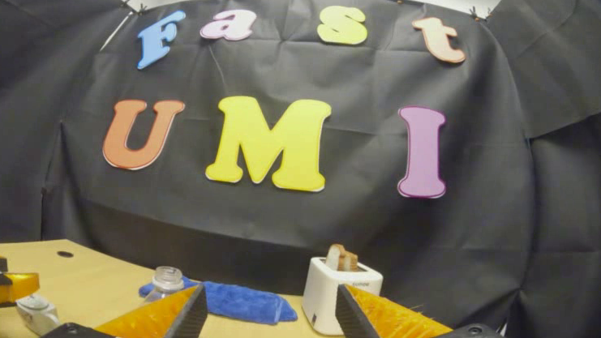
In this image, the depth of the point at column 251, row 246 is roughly 68.8 cm.
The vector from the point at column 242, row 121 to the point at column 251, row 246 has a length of 43.8 cm.
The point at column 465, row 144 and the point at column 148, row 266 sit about 111.4 cm from each other.
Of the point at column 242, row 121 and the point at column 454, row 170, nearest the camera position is the point at column 454, row 170.
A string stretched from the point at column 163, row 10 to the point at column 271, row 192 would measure 143.3 cm.
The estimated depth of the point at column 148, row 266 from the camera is 69.8 cm.
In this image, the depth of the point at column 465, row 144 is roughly 69.7 cm.
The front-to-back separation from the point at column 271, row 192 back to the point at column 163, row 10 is 39.0 cm.
